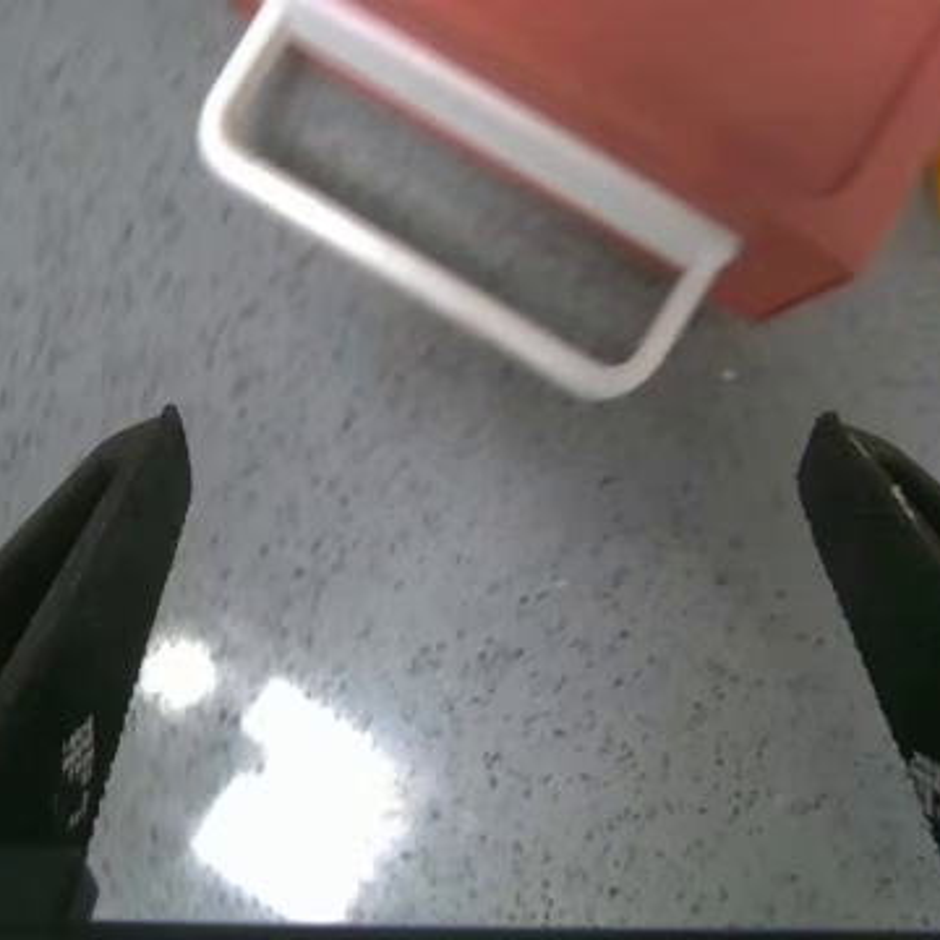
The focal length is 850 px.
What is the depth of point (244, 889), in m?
0.28
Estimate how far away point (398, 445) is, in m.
0.28
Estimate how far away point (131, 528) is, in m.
0.10
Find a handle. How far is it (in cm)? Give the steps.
Pixel: (515, 139)
Endpoints: (230, 57), (681, 332)
Span in the image = √((681 − 230)² + (332 − 57)²) = 528 px
Physical span ≈ 14.9 cm
Distance from the camera = focal length × physical span / span in the image = 850 × 14.9 / 528 = 24.0 cm
